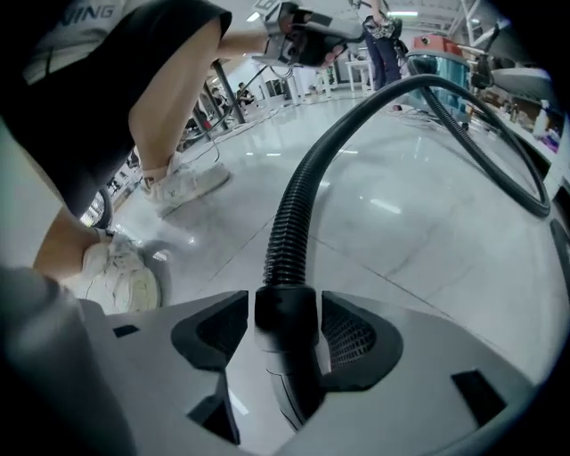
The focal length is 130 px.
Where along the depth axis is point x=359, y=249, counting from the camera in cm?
13.6 cm
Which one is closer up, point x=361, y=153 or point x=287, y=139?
point x=361, y=153
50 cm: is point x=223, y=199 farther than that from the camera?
no
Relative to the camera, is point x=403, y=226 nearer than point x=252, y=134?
yes
